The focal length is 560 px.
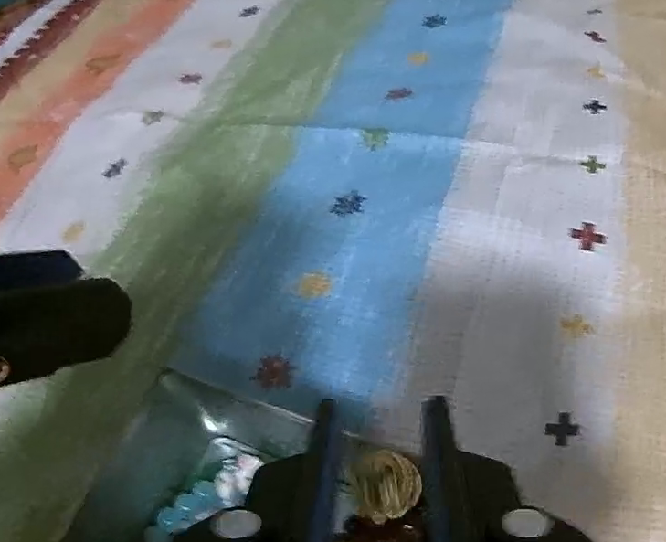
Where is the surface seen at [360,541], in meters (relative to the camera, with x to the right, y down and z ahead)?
(0.009, 0.110, 0.211)

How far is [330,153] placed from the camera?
0.366 meters

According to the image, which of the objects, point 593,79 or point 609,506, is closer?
point 609,506

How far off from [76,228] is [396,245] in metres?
0.222

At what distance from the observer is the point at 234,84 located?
43.7 cm

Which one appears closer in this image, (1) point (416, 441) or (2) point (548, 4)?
(1) point (416, 441)

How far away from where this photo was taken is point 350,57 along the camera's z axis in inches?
17.10

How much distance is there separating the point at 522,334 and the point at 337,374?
9.2 centimetres

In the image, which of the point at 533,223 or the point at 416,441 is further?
the point at 533,223

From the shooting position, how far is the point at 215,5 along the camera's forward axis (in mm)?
541

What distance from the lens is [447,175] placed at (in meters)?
0.332

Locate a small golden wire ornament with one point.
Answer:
(388, 485)

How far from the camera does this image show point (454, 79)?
39.3 centimetres

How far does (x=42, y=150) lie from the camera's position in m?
0.435

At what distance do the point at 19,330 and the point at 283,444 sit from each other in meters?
0.145

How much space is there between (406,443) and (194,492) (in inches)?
3.84

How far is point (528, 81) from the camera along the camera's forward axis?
1.232ft

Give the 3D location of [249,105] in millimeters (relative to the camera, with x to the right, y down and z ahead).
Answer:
(-65, -126, 415)
